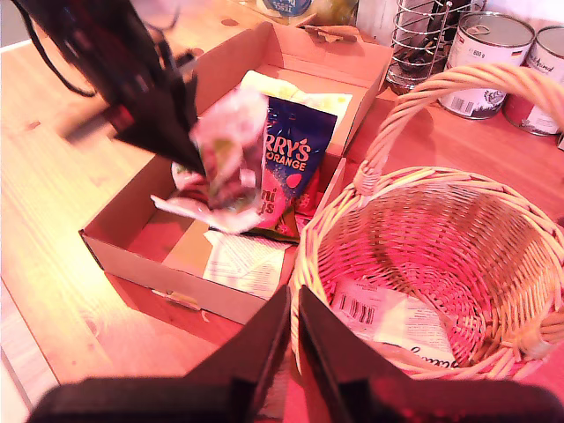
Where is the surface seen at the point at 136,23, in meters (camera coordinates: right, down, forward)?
(-0.114, -0.144, 0.302)

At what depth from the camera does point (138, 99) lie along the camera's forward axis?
308mm

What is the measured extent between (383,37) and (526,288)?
56.1 cm

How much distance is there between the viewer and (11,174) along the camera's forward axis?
50.5 centimetres

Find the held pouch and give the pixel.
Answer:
(226, 154)

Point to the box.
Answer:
[131, 248]

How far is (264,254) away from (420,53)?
0.45 meters

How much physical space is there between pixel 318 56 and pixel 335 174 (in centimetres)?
27.6

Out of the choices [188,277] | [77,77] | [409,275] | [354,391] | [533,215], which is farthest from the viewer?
[77,77]

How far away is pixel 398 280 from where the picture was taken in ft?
1.29

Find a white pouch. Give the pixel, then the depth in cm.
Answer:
(389, 317), 36.1 cm

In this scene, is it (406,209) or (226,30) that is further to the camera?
(226,30)

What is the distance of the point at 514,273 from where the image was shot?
0.32 m

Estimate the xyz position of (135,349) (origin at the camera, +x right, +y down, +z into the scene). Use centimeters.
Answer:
(-13.7, 12.2, 36.1)

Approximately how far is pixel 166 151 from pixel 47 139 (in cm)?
31.1

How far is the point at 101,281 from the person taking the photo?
1.332 ft

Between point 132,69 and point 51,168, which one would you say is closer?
point 132,69

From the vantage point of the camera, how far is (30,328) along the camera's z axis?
14.66 inches

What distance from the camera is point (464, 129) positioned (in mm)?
581

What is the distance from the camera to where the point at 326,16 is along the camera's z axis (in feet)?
2.40
